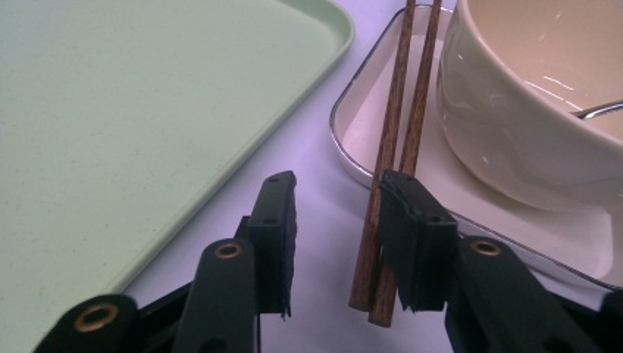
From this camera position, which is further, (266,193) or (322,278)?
(322,278)

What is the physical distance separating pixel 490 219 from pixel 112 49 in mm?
215

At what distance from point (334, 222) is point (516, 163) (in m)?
0.074

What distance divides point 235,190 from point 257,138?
0.026m

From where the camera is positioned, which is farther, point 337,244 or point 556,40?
point 556,40

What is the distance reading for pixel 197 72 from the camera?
17.5 cm

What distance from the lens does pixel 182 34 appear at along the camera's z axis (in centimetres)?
19.0

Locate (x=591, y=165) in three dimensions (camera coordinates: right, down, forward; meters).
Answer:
(0.086, -0.003, 0.097)

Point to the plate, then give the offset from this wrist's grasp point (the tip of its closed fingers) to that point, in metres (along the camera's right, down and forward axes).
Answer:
(368, 124), offset (0.022, -0.034, 0.058)

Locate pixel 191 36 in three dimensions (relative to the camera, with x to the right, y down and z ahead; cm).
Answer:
(-7.1, -8.4, 19.0)

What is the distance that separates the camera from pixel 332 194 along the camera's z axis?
148mm

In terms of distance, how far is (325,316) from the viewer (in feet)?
0.393

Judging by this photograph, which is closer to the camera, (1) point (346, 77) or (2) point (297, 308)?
(2) point (297, 308)

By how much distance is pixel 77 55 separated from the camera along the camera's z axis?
17.1 centimetres

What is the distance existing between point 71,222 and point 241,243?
0.317 ft

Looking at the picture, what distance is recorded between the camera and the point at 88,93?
0.519 feet

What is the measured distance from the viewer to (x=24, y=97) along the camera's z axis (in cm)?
15.2

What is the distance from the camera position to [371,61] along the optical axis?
17.7 cm
